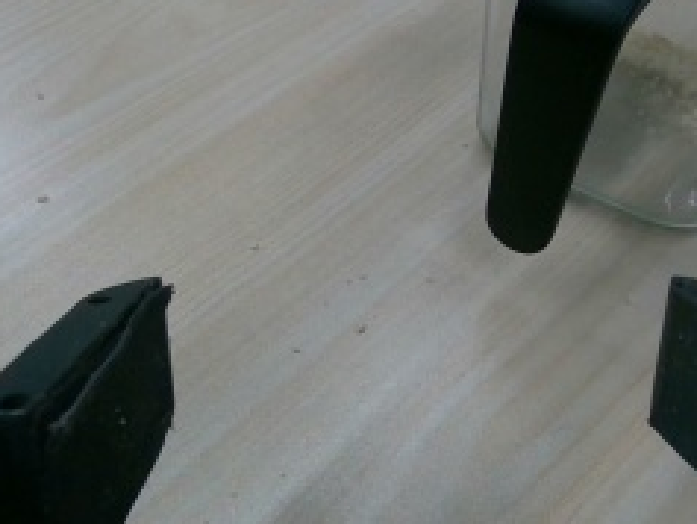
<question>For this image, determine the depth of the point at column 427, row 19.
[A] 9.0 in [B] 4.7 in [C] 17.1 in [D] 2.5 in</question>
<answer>[A] 9.0 in</answer>
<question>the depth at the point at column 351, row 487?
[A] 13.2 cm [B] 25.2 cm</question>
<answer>[A] 13.2 cm</answer>
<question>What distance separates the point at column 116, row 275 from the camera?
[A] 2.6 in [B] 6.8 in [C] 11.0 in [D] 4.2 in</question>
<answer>[B] 6.8 in</answer>
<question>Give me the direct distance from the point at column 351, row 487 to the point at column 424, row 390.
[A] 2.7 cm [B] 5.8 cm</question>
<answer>[A] 2.7 cm</answer>
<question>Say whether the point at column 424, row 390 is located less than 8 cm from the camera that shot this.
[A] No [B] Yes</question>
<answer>[A] No</answer>
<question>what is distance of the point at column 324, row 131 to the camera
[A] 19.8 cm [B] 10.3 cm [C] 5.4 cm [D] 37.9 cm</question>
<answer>[A] 19.8 cm</answer>
